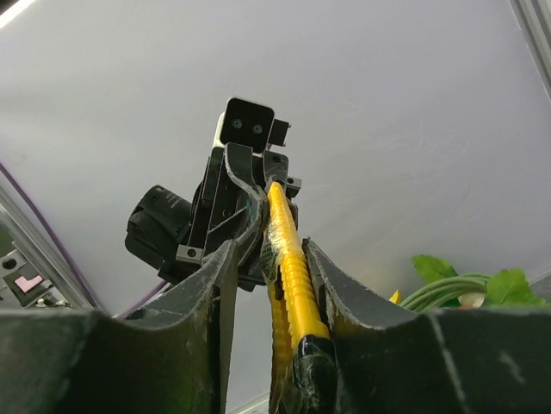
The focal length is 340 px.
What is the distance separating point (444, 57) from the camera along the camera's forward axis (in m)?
0.601

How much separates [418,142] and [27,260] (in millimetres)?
811

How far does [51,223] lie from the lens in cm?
69.3

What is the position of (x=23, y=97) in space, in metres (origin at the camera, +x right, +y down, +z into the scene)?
(-0.476, -0.210, 0.633)

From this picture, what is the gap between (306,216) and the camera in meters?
0.683

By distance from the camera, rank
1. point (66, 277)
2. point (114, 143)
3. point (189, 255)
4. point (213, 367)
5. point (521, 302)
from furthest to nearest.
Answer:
point (66, 277) > point (114, 143) > point (521, 302) > point (189, 255) > point (213, 367)

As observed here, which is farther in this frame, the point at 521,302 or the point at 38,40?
the point at 38,40

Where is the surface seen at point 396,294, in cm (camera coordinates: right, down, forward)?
(23.8, 16.9, 65.1)

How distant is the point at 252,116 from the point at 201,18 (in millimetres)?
410

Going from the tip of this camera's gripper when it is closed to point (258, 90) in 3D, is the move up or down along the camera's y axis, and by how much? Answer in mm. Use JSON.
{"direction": "up", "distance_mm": 235}

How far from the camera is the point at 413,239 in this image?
68.9 centimetres

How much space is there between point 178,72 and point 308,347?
0.631 meters

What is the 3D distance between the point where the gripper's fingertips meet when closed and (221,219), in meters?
0.092

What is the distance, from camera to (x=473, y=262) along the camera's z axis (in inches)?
27.50

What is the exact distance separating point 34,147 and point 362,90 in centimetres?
64.4

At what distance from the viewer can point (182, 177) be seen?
662mm

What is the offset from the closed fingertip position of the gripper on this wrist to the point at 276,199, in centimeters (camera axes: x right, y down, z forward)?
(0.4, -2.2, 1.7)

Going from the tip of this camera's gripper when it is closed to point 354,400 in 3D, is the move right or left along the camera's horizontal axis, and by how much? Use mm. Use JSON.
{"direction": "right", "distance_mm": 19}

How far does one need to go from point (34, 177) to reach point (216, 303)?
751 mm

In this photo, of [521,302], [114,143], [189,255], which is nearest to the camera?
[189,255]

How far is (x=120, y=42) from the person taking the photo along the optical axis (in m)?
0.604

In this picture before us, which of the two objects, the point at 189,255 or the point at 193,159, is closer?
the point at 189,255

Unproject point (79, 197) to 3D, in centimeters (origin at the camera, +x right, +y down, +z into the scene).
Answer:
(-39.5, -1.9, 67.9)

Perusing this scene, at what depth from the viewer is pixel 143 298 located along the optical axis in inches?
28.68

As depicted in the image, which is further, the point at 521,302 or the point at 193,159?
the point at 193,159

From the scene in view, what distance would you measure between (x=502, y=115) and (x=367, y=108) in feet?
0.834

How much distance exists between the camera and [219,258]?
4.78 inches
